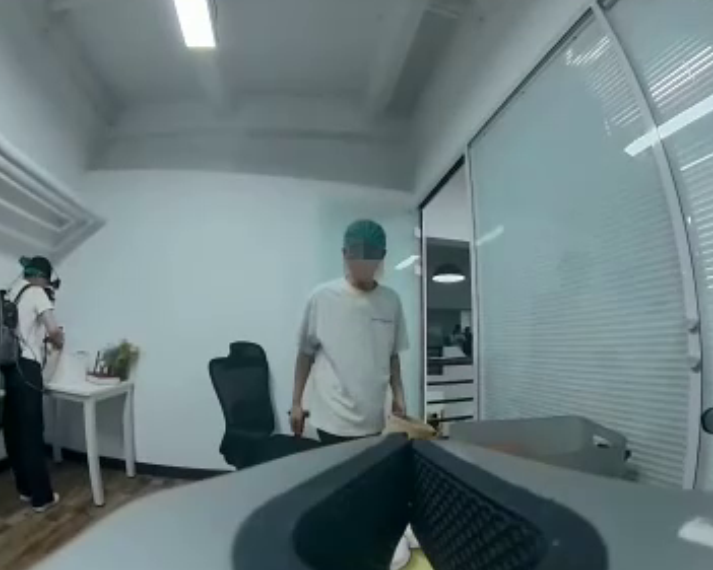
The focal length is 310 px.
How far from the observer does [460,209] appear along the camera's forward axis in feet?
9.670

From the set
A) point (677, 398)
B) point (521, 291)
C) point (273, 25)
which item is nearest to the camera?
point (677, 398)

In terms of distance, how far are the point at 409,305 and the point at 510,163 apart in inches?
58.75

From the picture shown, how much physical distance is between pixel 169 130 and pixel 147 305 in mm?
1670

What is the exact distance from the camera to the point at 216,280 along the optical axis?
2.461m

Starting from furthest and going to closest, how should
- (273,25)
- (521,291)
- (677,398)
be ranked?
(273,25) → (521,291) → (677,398)

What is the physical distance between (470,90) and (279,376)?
8.396 feet

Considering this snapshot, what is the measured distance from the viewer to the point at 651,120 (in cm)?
60.4

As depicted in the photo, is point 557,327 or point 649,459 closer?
point 649,459

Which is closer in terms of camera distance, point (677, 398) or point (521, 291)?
point (677, 398)

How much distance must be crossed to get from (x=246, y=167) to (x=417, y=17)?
6.191 feet

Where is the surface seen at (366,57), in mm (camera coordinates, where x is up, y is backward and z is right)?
(2061, -2402, 33)

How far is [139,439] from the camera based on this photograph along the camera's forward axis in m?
2.206

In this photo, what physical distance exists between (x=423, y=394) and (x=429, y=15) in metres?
3.154

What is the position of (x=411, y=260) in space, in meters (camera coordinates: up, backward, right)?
(0.218, -2.648, 0.480)

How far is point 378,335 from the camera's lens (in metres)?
1.424

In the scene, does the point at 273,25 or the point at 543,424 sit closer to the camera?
the point at 543,424

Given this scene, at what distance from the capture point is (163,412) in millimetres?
2268

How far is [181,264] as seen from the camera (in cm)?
244.9

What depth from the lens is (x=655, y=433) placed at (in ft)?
1.850

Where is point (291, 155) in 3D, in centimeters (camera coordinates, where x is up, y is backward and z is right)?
(120.2, -273.0, -62.3)

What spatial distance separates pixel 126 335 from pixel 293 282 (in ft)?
4.944

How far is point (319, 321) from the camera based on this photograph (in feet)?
4.613
